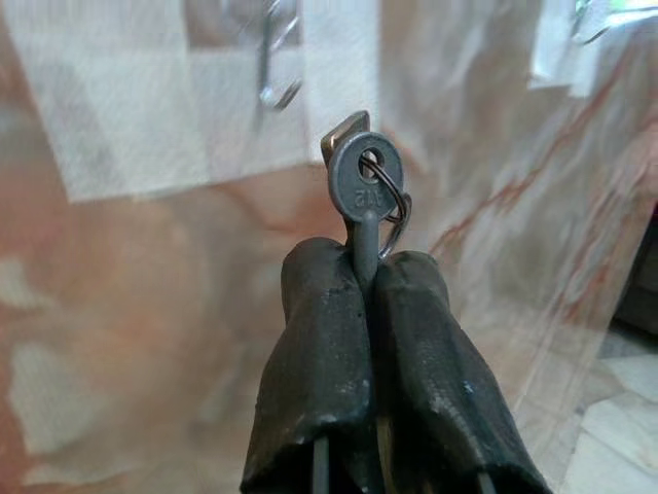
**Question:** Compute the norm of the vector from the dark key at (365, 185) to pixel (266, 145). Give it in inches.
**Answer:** approx. 1.9 inches

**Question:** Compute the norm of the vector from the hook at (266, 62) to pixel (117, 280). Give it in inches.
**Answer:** approx. 2.8 inches

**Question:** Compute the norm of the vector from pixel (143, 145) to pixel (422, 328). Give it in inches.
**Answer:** approx. 3.1 inches

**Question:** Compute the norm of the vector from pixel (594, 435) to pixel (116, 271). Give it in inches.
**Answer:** approx. 49.3 inches

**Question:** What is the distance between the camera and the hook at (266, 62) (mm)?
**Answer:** approx. 112 millimetres

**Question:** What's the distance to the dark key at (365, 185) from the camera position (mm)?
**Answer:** approx. 86 millimetres

